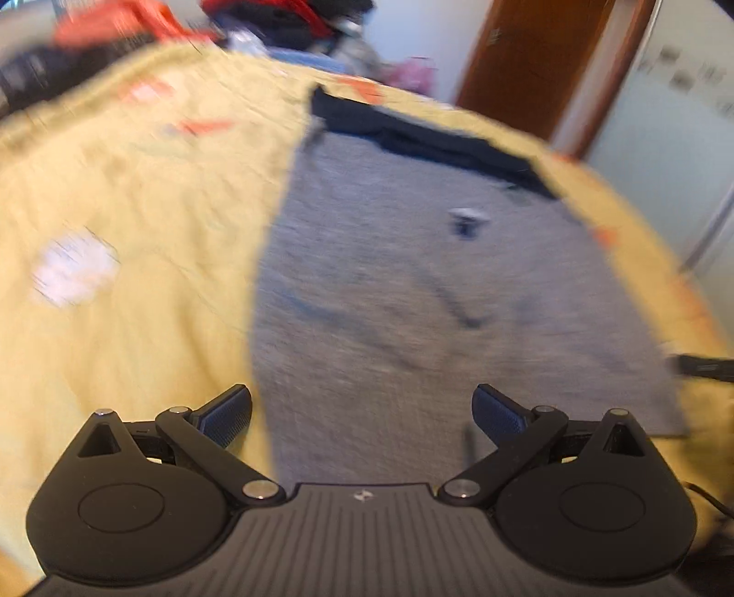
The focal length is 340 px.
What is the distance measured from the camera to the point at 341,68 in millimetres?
783

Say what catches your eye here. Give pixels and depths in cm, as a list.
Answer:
- brown door (541, 55): 176.5 cm
- grey knit sweater (413, 284): 22.5 cm
- yellow bedspread (137, 229): 19.1 cm

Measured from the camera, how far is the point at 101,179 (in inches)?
8.45

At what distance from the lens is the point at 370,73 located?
1.689 metres

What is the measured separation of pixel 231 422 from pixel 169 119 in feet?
1.243

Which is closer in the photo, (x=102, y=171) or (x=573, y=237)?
(x=102, y=171)

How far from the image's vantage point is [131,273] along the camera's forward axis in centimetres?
16.9

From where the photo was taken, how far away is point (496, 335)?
0.212m

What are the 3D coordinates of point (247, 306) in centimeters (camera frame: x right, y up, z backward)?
(-6.3, 0.0, -18.0)

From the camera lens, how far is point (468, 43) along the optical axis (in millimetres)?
1813

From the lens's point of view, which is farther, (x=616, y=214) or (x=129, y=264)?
(x=616, y=214)

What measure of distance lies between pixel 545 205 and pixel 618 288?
163 millimetres

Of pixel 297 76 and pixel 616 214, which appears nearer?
pixel 297 76

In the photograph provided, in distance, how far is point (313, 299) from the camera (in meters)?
0.192

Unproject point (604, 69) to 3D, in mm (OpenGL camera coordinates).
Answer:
(1837, 1782, -1613)

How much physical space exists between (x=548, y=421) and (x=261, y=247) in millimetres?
189

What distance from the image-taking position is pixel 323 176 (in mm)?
294

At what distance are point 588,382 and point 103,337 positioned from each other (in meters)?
0.309
